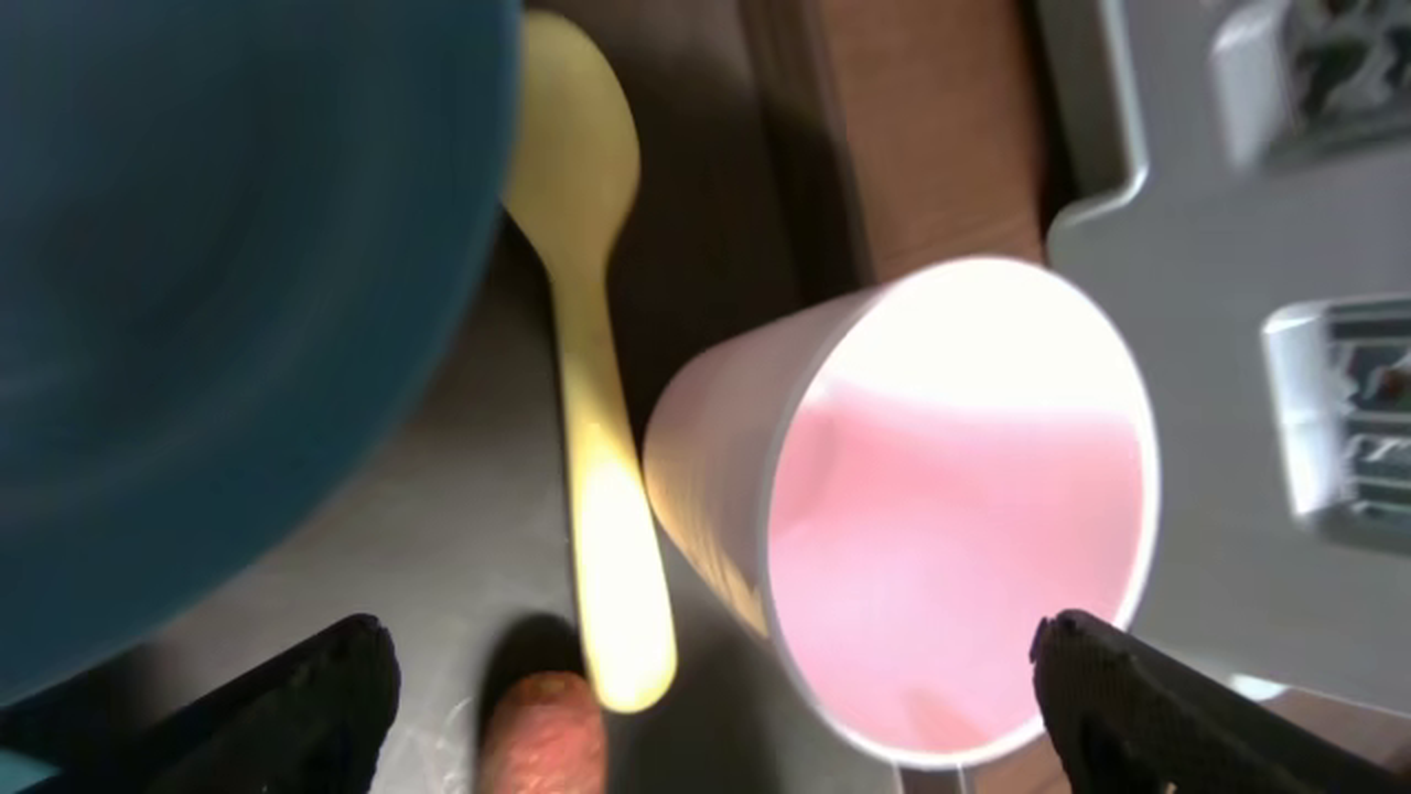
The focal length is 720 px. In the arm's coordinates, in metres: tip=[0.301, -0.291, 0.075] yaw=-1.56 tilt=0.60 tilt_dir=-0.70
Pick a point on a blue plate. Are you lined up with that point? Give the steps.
Blue plate: at (256, 142)
Spot straight below the gripper: (574, 542)
Gap right in the image ~ -0.063 m
Gap up in the image ~ 0.081 m
Image right, in the arm's axes = (cos(yaw), sin(yaw)) = (cos(-1.56), sin(-1.56)) = (0.011, -1.000)
Image up, in the arm's axes = (-sin(yaw), cos(yaw)) = (1.000, 0.011)
Move = gap right * image right + gap up * image up = -0.063 * (0.011, -1.000) + 0.081 * (1.000, 0.011) = (0.080, 0.064) m
New position = tip + move = (0.301, -0.291) + (0.080, 0.064) = (0.381, -0.227) m
Length of the move = sqrt(0.080**2 + 0.064**2) = 0.102 m
Lined up (within 0.02 m)? 0.102 >= 0.02, so no
